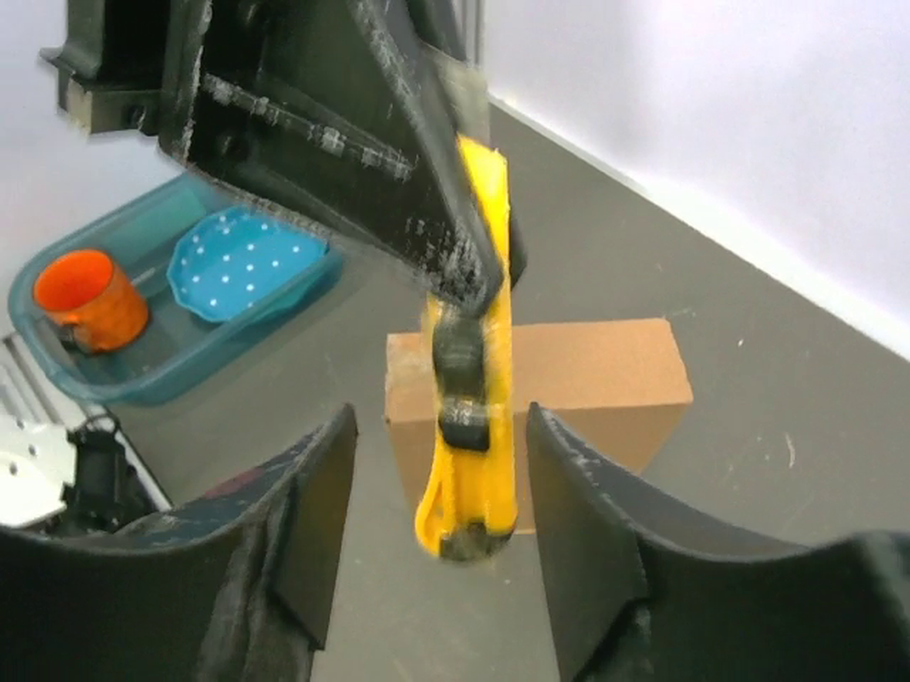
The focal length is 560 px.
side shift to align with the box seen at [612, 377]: 9.9 cm right
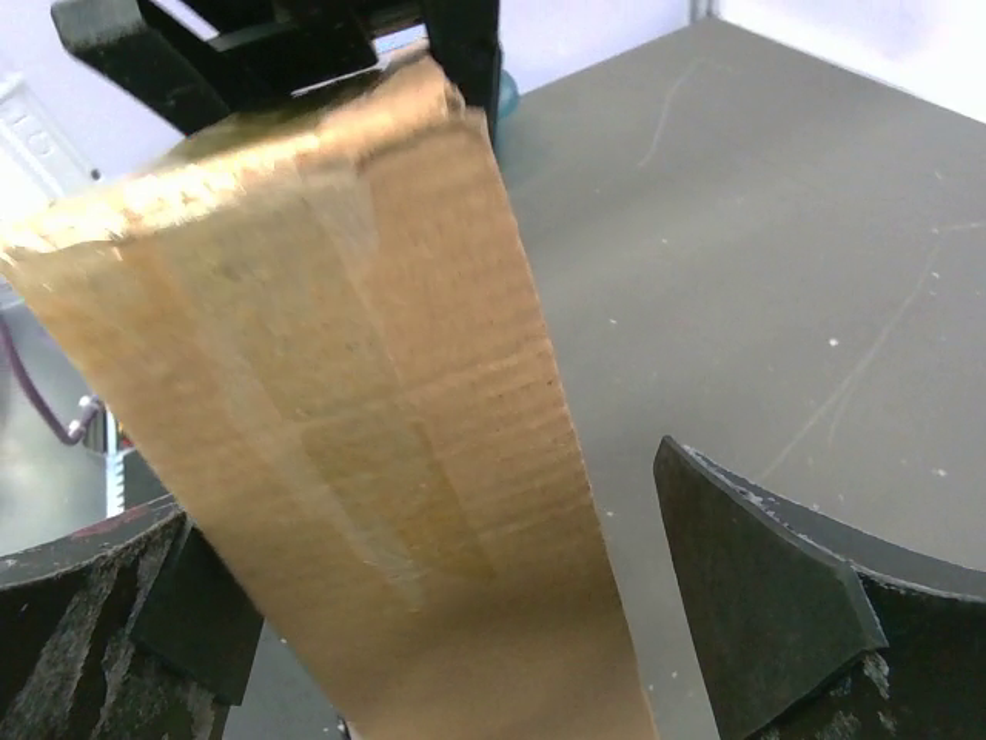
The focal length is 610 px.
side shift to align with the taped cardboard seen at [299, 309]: 2.2 cm left
